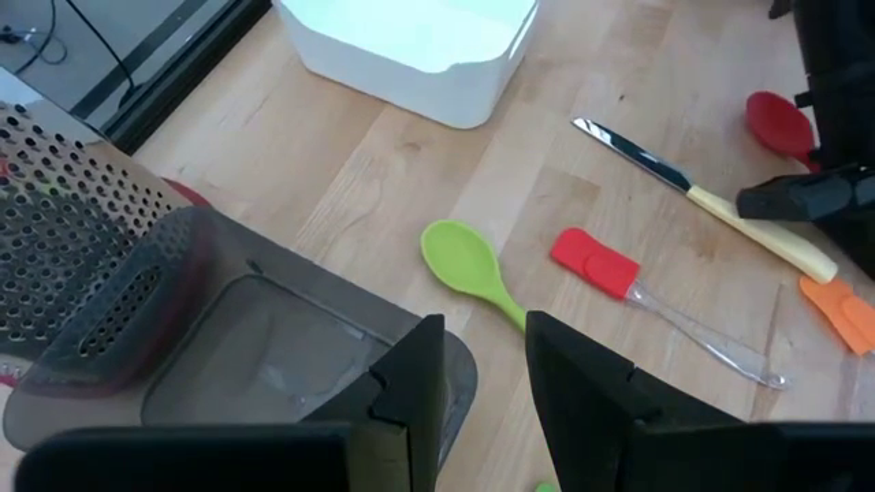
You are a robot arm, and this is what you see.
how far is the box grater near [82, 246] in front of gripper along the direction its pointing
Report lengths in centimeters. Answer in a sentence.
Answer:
Along the gripper's pointing direction, the box grater near [82, 246] lies ahead of the fingertips by 11.5 centimeters.
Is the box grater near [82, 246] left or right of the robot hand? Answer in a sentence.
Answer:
With respect to the fingers, the box grater near [82, 246] is located on the left.
